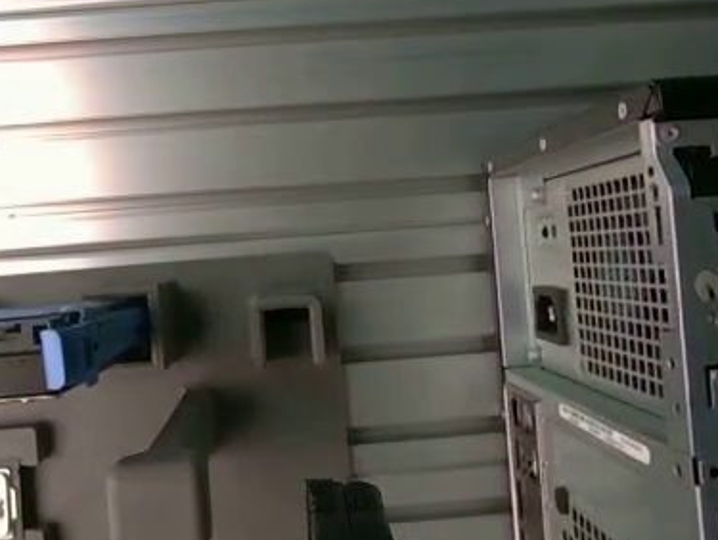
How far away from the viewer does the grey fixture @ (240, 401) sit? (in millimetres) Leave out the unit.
365
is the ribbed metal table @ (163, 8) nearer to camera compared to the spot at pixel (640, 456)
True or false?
false
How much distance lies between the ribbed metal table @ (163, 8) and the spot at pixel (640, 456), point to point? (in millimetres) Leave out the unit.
288
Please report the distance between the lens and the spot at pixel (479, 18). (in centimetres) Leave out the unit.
37.9
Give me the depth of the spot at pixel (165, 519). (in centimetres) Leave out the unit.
22.3
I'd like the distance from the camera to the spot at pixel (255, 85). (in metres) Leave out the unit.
0.368
